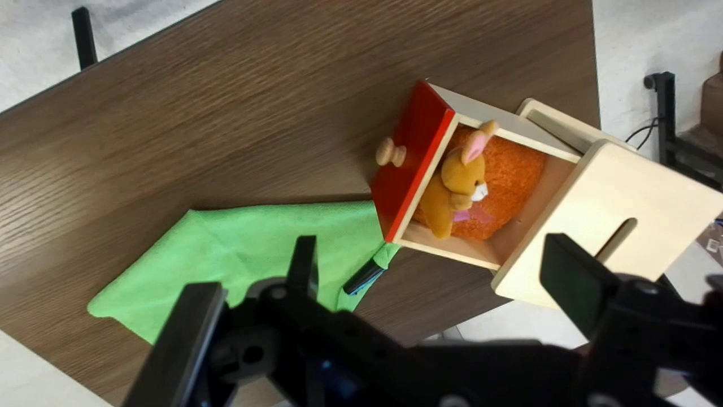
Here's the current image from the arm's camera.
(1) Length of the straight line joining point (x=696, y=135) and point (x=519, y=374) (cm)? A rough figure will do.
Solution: 161 centimetres
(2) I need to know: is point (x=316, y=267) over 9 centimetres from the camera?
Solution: yes
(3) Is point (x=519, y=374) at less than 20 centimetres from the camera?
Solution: yes
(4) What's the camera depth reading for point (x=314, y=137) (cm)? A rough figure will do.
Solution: 37 centimetres
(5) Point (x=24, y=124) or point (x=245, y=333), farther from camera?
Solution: point (x=24, y=124)
